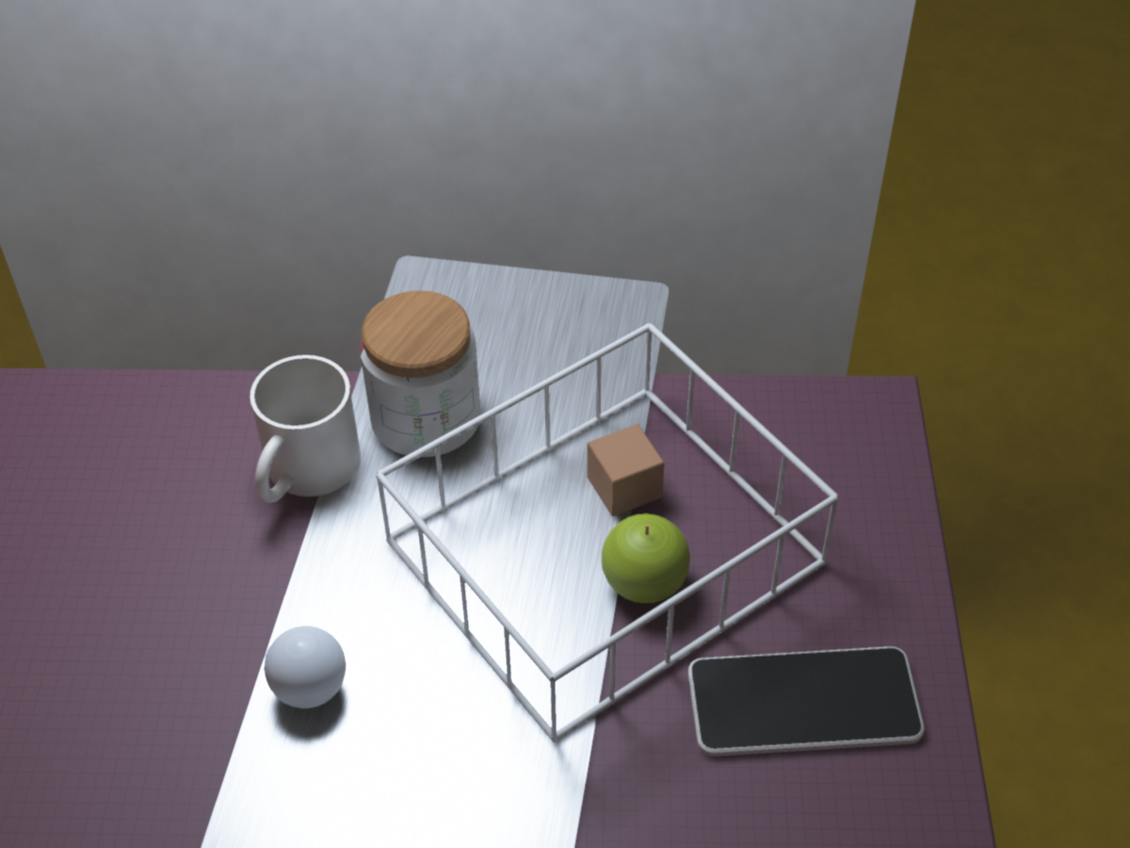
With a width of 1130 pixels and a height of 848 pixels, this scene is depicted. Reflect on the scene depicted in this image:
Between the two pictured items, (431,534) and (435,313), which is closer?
(431,534)

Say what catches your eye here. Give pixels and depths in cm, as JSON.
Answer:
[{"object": "ball", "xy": [305, 666], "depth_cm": 108.0}, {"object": "mug", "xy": [309, 447], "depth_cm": 119.8}]

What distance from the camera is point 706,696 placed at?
1.115 m

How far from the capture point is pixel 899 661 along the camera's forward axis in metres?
1.133

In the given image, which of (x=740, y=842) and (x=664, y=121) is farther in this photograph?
(x=664, y=121)

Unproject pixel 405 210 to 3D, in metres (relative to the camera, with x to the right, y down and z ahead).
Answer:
(-0.159, -0.213, 1.594)

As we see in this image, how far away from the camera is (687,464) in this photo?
1.263 meters

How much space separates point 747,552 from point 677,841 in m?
0.200

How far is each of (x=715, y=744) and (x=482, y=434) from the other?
33.1cm

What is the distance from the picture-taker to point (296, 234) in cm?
162.1

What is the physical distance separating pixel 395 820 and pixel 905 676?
36.9cm

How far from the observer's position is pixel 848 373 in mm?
2598

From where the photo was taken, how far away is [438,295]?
1233mm

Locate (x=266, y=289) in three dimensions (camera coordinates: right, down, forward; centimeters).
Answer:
(-31.4, -14.1, 168.2)

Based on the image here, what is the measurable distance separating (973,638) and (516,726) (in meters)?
1.312

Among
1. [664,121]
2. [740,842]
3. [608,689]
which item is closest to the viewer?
[740,842]

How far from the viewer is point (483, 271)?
4.609ft

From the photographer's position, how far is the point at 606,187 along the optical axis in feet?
5.136
